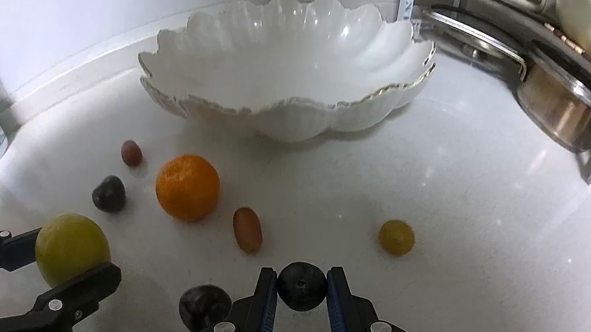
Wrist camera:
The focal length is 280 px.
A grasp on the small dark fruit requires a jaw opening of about 0.9 inches.
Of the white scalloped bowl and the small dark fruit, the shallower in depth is the small dark fruit.
